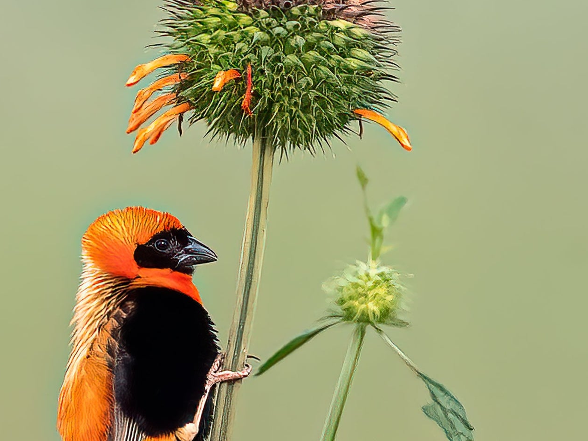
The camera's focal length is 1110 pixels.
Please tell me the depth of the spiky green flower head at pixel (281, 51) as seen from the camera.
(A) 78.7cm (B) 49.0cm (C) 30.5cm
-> (C)
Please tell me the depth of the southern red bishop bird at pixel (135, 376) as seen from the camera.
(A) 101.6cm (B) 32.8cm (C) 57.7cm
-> (B)
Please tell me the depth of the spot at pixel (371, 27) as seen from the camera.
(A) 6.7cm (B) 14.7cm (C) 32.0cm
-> (C)
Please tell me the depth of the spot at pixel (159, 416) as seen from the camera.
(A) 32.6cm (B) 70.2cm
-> (A)
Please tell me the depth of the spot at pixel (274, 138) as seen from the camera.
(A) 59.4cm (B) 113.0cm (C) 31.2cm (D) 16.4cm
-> (C)
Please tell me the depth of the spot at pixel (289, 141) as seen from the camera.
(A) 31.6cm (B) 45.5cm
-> (A)
